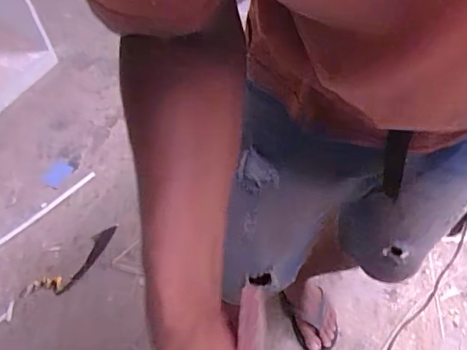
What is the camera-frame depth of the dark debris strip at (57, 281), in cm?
125.8
